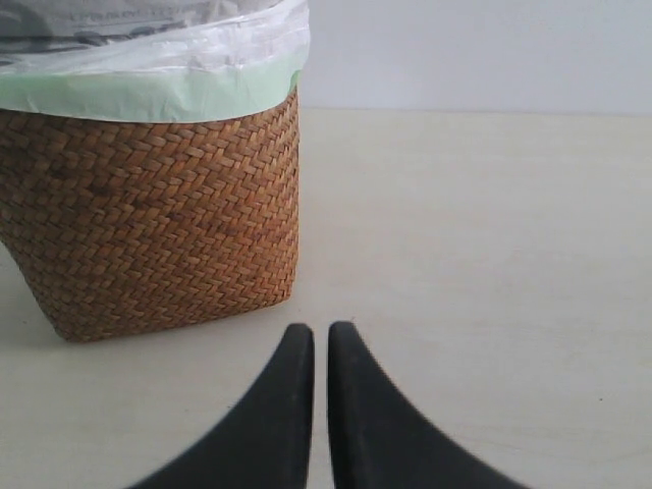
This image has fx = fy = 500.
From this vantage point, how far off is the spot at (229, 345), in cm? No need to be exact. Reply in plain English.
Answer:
The distance between the lens and the spot at (229, 345) is 34 cm.
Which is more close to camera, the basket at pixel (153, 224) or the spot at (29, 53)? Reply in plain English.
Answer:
Comparing the basket at pixel (153, 224) and the spot at (29, 53), the smaller distance from the camera belongs to the spot at (29, 53).
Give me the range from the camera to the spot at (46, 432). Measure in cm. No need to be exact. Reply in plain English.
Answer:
The camera is separated from the spot at (46, 432) by 28 cm.
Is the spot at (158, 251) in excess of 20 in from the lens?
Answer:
nope
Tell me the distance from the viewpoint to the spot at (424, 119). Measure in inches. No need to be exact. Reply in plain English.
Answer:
The spot at (424, 119) sits 25 in from the camera.
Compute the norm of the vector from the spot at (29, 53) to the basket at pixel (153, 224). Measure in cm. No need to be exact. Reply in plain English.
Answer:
Straight-line distance, the spot at (29, 53) to the basket at pixel (153, 224): 10 cm.
